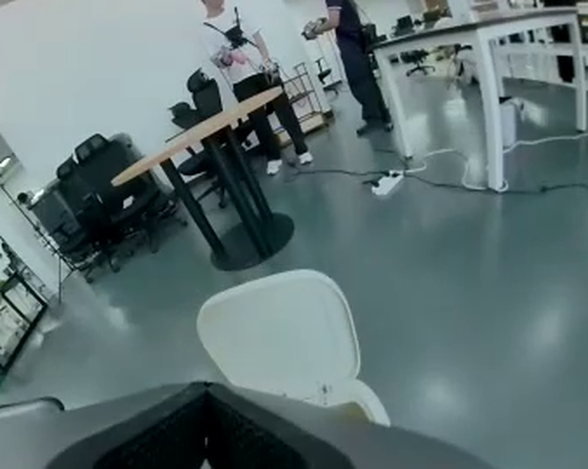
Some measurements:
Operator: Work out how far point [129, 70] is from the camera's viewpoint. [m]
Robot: about 2.29 metres
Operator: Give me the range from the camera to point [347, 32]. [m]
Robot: about 2.00 metres
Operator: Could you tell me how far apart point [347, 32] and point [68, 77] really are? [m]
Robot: about 2.90 metres
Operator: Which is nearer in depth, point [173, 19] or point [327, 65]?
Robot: point [173, 19]
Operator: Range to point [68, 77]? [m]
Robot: about 2.04 metres
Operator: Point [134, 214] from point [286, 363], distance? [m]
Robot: about 2.00 metres
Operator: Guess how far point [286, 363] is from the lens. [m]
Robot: about 0.35 metres
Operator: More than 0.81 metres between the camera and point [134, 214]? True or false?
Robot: true
